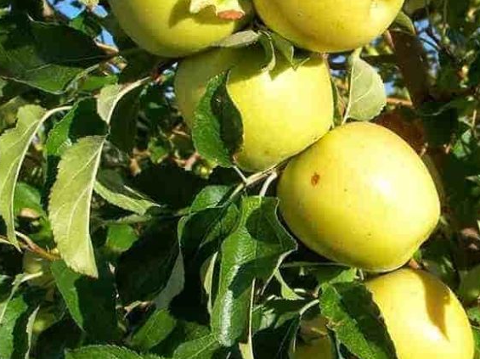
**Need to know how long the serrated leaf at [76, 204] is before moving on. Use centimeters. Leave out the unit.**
6.1

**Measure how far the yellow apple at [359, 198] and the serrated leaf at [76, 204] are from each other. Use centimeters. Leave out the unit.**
13.3

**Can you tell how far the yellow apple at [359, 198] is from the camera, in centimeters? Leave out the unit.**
57.7

